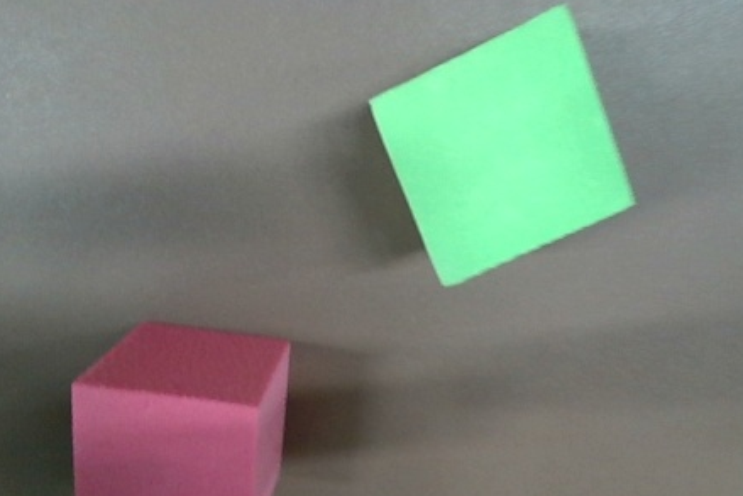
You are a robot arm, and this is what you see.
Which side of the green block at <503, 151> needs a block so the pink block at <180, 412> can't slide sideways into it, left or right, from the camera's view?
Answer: Left.
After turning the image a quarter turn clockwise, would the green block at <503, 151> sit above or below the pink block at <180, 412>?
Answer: Below.
